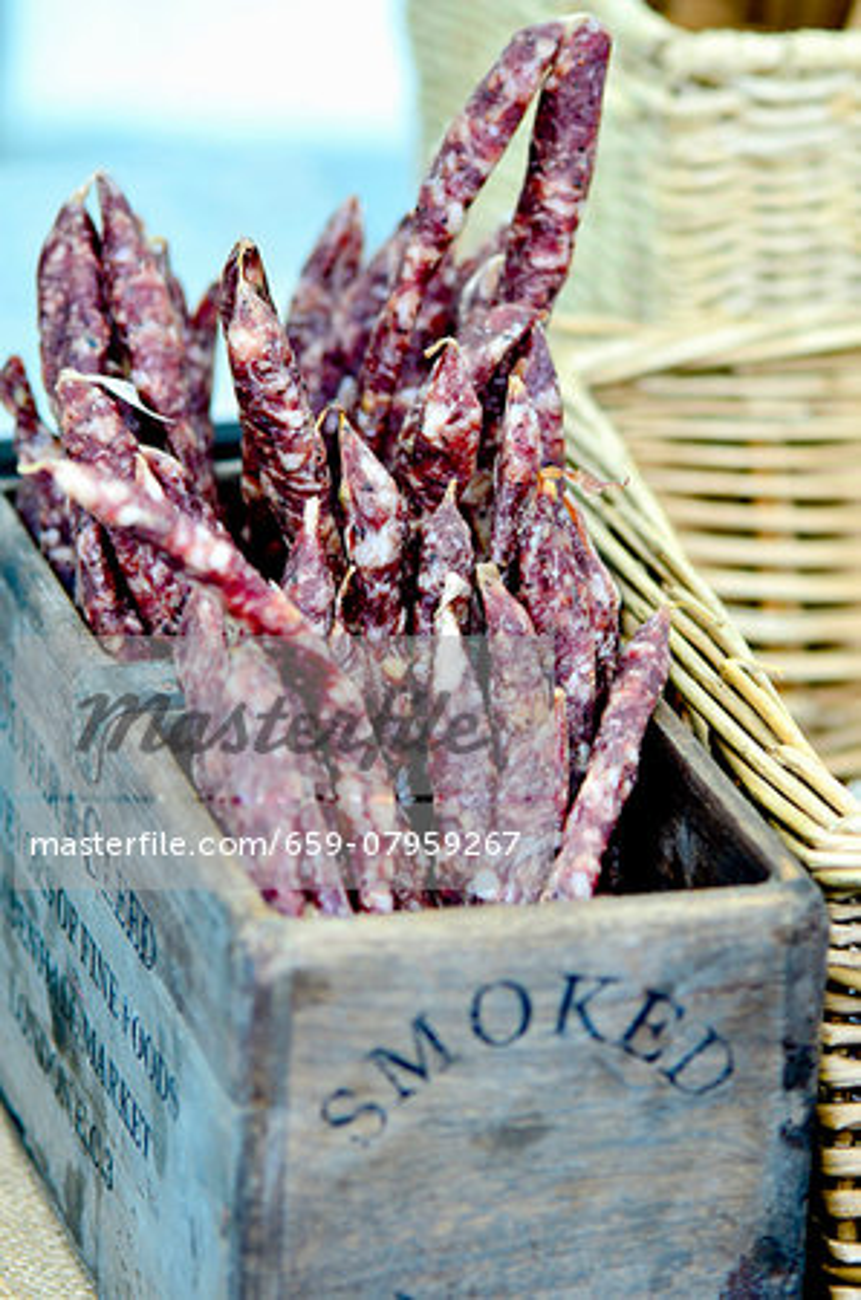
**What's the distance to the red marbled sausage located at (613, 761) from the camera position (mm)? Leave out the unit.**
1028

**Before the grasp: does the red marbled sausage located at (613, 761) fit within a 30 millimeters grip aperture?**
Yes.

